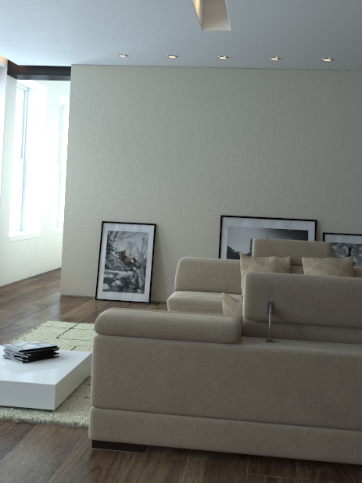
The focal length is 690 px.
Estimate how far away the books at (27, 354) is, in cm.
477.2
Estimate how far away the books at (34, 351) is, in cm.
475.5
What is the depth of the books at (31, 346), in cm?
477.2
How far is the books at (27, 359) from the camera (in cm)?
475.4
